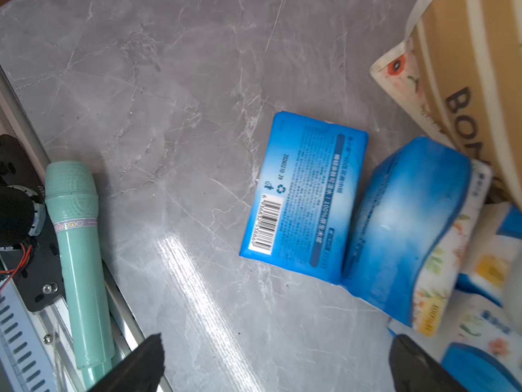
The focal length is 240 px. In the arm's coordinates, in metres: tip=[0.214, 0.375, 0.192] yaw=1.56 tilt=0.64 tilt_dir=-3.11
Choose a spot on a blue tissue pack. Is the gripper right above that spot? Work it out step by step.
Blue tissue pack: pixel (295, 236)
Spot straight below the gripper: (284, 290)
Offset right in the picture ≈ 0.010 m
Offset up in the picture ≈ 0.049 m
Picture right, in the arm's axes = (cos(yaw), sin(yaw)) = (cos(1.56), sin(1.56)) = (0.011, 1.000)
Picture up, in the arm's axes = (-sin(yaw), cos(yaw)) = (-1.000, 0.011)
Move = offset right × picture right + offset up × picture up = 0.010 × (0.011, 1.000) + 0.049 × (-1.000, 0.011) = (-0.049, 0.011) m
Target = tip + move = (0.214, 0.375) + (-0.049, 0.011) = (0.165, 0.386) m
Distance to move = √((-0.049)² + 0.011²) = 0.050 m
Lined up (within 0.02 m)? 0.050 ≥ 0.02, so no
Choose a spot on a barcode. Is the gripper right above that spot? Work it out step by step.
Barcode: pixel (261, 242)
Spot straight below the gripper: (284, 290)
Offset right in the picture ≈ -0.018 m
Offset up in the picture ≈ 0.045 m
Picture right, in the arm's axes = (cos(yaw), sin(yaw)) = (cos(1.56), sin(1.56)) = (0.011, 1.000)
Picture up, in the arm's axes = (-sin(yaw), cos(yaw)) = (-1.000, 0.011)
Move = offset right × picture right + offset up × picture up = -0.018 × (0.011, 1.000) + 0.045 × (-1.000, 0.011) = (-0.045, -0.018) m
Target = tip + move = (0.214, 0.375) + (-0.045, -0.018) = (0.169, 0.357) m
Distance to move = √((-0.045)² + (-0.018)²) = 0.048 m
Lined up (within 0.02 m)? 0.048 ≥ 0.02, so no
